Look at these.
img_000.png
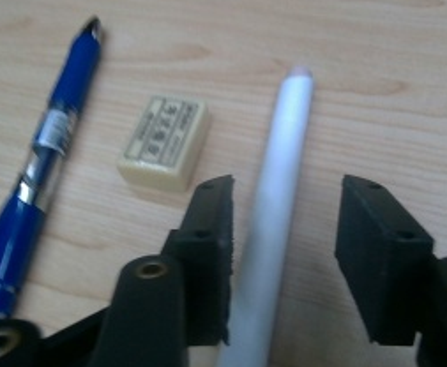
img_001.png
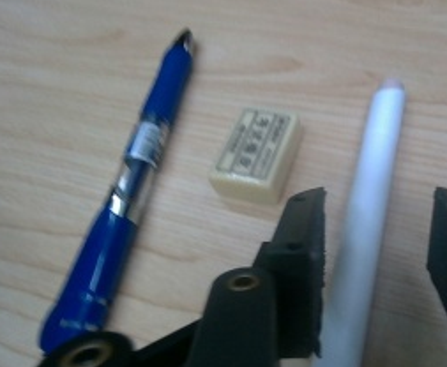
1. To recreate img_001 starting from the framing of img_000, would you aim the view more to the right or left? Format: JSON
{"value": "left"}
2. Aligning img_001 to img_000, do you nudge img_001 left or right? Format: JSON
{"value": "left"}
